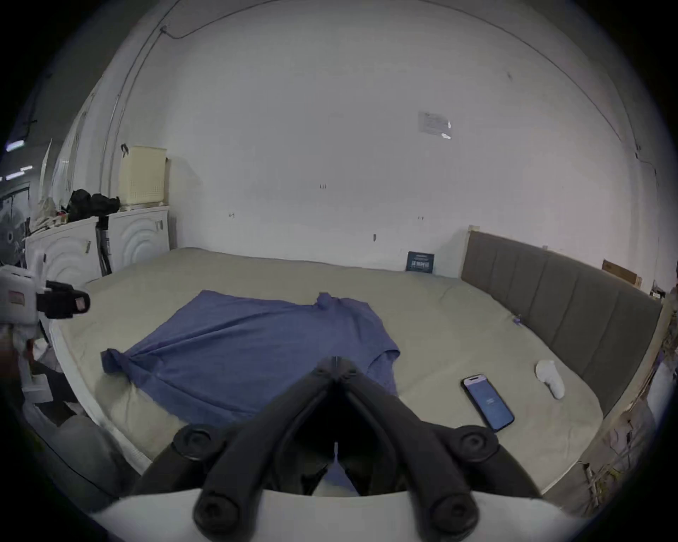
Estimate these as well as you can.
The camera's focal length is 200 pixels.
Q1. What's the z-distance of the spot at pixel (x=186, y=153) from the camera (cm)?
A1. Estimated at 113.4 centimetres.

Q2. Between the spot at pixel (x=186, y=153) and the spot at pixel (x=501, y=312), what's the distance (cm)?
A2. About 224.4 centimetres, straight-line.

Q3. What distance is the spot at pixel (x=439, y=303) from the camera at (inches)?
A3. That's 28.4 inches.

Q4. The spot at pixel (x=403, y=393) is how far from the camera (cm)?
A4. Somewhere near 33.9 centimetres.

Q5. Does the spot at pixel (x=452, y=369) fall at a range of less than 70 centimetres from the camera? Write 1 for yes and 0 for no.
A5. 1

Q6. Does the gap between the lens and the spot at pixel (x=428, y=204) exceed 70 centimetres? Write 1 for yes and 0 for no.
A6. 1

